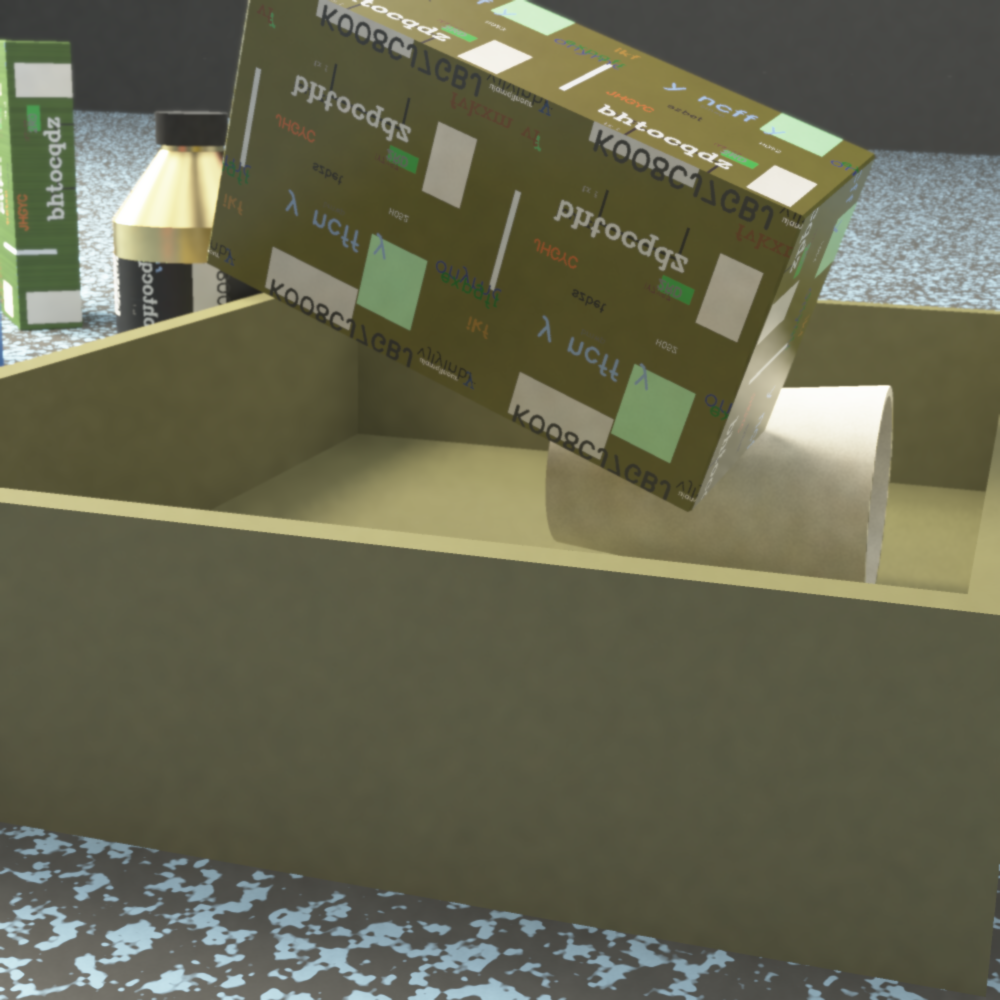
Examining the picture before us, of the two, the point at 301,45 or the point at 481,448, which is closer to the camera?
the point at 301,45

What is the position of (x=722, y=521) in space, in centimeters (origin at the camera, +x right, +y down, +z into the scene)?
(6.8, 0.7, 51.0)

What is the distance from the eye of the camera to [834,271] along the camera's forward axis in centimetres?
141.2

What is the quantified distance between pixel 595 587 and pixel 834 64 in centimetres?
332.2

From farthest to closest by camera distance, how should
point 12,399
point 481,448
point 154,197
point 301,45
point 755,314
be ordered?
1. point 481,448
2. point 154,197
3. point 12,399
4. point 301,45
5. point 755,314

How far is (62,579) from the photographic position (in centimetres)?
35.7

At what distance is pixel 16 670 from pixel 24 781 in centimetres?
2.6

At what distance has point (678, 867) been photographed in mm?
328

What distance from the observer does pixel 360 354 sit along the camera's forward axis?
74.9 centimetres

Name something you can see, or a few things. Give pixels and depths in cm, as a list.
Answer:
- cup [760,498]: 50.3 cm

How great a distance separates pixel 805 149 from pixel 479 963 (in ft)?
0.774

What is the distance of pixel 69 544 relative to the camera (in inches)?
13.96

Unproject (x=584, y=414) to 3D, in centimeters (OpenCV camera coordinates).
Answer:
(2.3, -2.4, 46.5)

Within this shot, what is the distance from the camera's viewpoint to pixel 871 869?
316mm

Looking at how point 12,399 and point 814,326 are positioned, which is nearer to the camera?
point 12,399

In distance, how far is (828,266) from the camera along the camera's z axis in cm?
47.1

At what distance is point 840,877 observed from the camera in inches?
12.54

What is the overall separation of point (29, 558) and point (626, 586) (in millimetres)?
131
